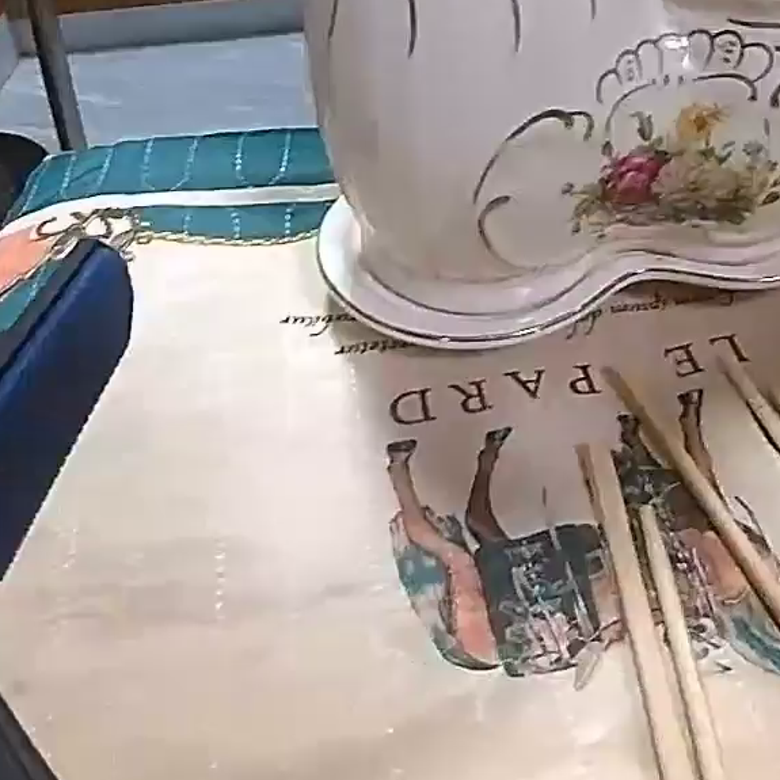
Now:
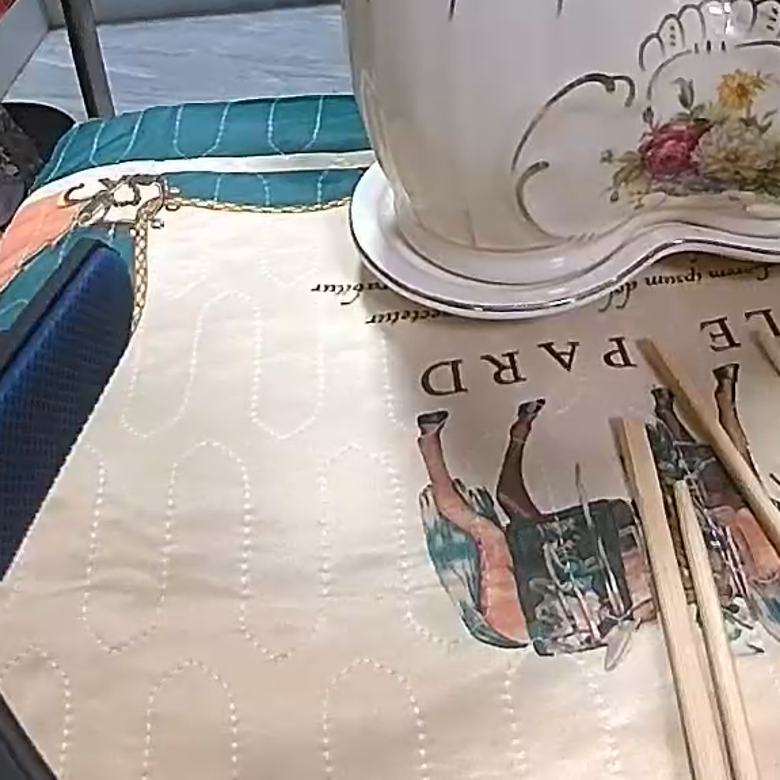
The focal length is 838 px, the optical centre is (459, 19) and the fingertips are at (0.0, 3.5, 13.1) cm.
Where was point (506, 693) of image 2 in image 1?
[478, 714]
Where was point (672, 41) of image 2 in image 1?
[629, 75]
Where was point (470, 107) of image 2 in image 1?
[430, 143]
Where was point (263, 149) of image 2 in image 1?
[232, 183]
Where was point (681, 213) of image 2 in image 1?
[643, 242]
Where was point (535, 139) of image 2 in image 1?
[495, 173]
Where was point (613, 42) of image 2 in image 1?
[571, 78]
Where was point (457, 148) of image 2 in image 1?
[419, 183]
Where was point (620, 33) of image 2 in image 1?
[578, 69]
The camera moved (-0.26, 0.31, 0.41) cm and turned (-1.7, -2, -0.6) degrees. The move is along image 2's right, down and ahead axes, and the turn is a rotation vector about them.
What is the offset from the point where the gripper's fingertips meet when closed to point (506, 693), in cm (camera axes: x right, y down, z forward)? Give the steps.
Match in image 1: (478, 714)
Lens distortion: too large to triangulate
Estimated depth ≈ 13.2 cm
Right of the camera ≈ 1.0 cm
Down from the camera ≈ 14.1 cm
Offset = (right, down, depth) - fingertips = (1.0, 14.1, 13.2) - (0.0, 3.5, 13.1) = (1.0, 10.6, 0.1) cm
Between the fingers? no
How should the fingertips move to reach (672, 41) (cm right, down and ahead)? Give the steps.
Match in image 1: (629, 75)
Lens distortion: too large to triangulate
Estimated depth ≈ 20.4 cm
Right of the camera = (x - centre x) * depth / focal length = (672 - 459) * 20.4 / 838 = 5.2 cm
Down from the camera = (y - centre y) * depth / focal length = (41 - 19) * 20.4 / 838 = 0.5 cm
Offset = (right, down, depth) - fingertips = (5.2, 0.5, 20.4) - (0.0, 3.5, 13.1) = (5.2, -3.0, 7.3) cm
Between the fingers? no
